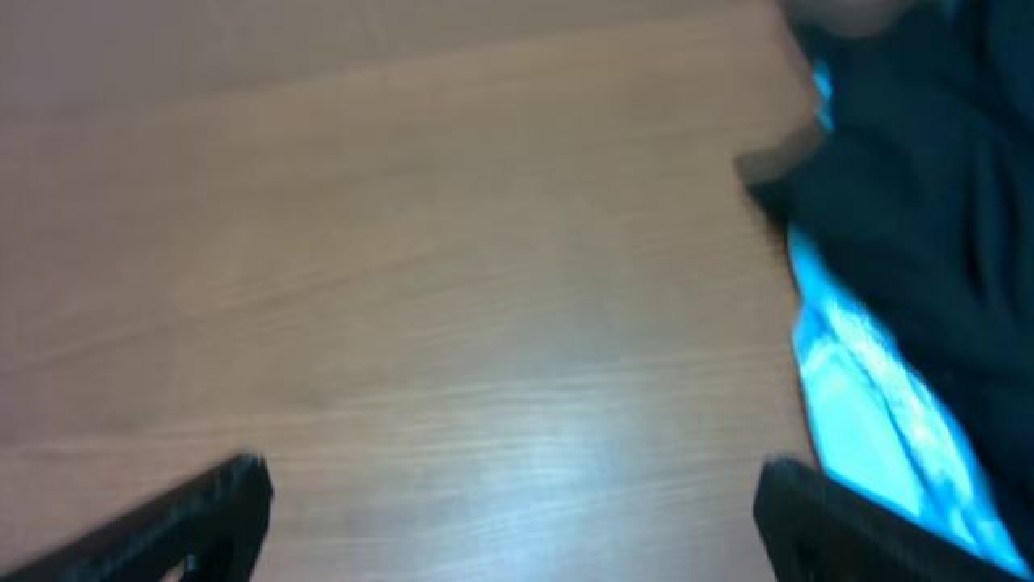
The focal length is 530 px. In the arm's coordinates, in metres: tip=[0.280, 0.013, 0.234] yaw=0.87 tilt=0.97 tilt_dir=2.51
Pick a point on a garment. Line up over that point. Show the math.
Garment: pixel (907, 199)
Where the gripper would land: (553, 563)
Gap right in the picture ≈ 0.256 m
Gap up in the picture ≈ 0.225 m
Picture right, in the arm's axes = (cos(yaw), sin(yaw)) = (cos(0.87), sin(0.87)) = (0.645, 0.764)
Picture up, in the arm's axes = (-sin(yaw), cos(yaw)) = (-0.764, 0.645)
Move = gap right * picture right + gap up * picture up = 0.256 * (0.645, 0.764) + 0.225 * (-0.764, 0.645) = (-0.007, 0.341) m
Goal = tip + move = (0.280, 0.013) + (-0.007, 0.341) = (0.273, 0.354) m
Distance to move = sqrt((-0.007)^2 + 0.341^2) = 0.341 m
Lined up before moving (within 0.02 m)? 0.341 >= 0.02, so no
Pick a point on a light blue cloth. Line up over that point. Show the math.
Light blue cloth: pixel (892, 445)
Where the gripper would land: (553, 563)
Gap right in the picture ≈ 0.202 m
Gap up in the picture ≈ 0.061 m
Picture right, in the arm's axes = (cos(yaw), sin(yaw)) = (cos(0.87), sin(0.87)) = (0.645, 0.764)
Picture up, in the arm's axes = (-sin(yaw), cos(yaw)) = (-0.764, 0.645)
Move = gap right * picture right + gap up * picture up = 0.202 * (0.645, 0.764) + 0.061 * (-0.764, 0.645) = (0.084, 0.194) m
Goal = tip + move = (0.280, 0.013) + (0.084, 0.194) = (0.364, 0.207) m
Distance to move = sqrt(0.084^2 + 0.194^2) = 0.211 m
Lined up before moving (within 0.02 m)? 0.211 >= 0.02, so no
